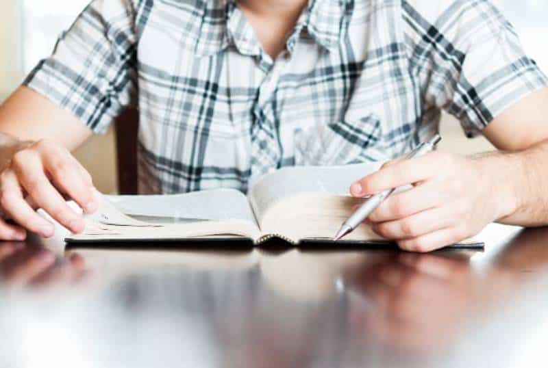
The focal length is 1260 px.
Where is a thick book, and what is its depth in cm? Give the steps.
Position in the image: (238, 213)
Edges: (66, 240), (362, 199)
Apparent span = √((362 - 66)² + (240 - 199)²) = 299 px
Physical span ≈ 27.1 cm
Depth = focal length · physical span / apparent span = 1260 · 27.1 / 299 = 114.2 cm
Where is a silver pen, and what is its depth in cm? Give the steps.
Position in the image: (381, 195)
Edges: (335, 241), (438, 134)
Apparent span = √((438 - 335)² + (241 - 134)²) = 149 px
Physical span ≈ 12.9 cm
Depth = focal length · physical span / apparent span = 1260 · 12.9 / 149 = 109.1 cm
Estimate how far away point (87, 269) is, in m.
1.053
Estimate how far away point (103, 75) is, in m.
1.573
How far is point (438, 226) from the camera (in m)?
1.111
